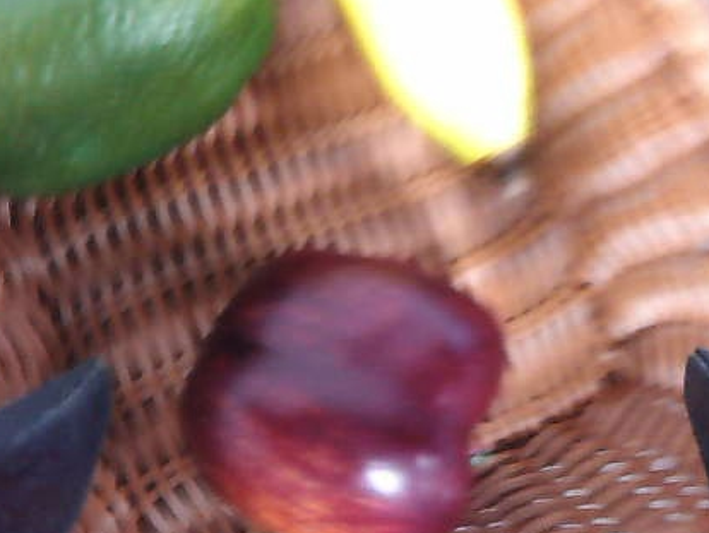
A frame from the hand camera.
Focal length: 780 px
1. From the camera's view, which side of the green fruit located at (77, 41), right or left, is nearer to the gripper?
right
2. If the glossy dark maroon plum and the green fruit located at (77, 41) were accidentally swapped, on which side of the green fruit located at (77, 41) would the glossy dark maroon plum then be, right or left?
left
